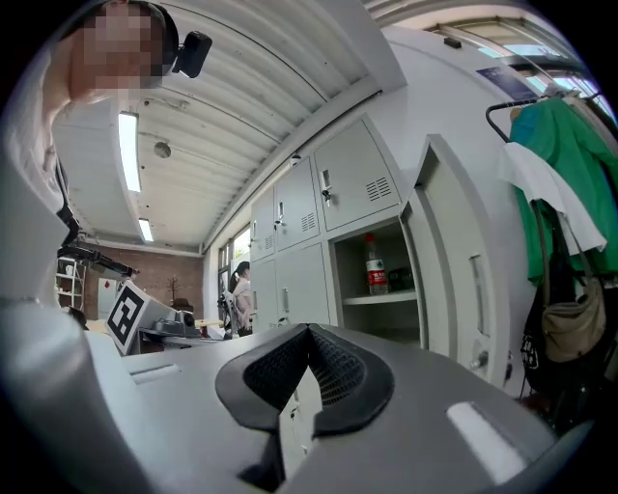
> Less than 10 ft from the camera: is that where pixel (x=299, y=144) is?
yes
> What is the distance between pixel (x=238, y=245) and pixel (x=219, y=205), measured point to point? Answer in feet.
The distance is about 3.2 ft.
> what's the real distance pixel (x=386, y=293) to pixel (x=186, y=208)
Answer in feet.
My estimate is 10.9 ft.
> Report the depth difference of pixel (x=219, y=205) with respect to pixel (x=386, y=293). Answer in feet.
Around 6.5 ft deeper.
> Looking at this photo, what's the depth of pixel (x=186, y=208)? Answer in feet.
Maybe 7.5 ft.
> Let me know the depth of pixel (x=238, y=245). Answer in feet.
9.9 ft, roughly.
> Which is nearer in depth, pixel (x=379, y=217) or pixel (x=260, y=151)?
Pixel (x=379, y=217), I think.
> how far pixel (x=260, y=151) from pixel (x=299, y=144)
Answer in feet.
roughly 1.8 ft
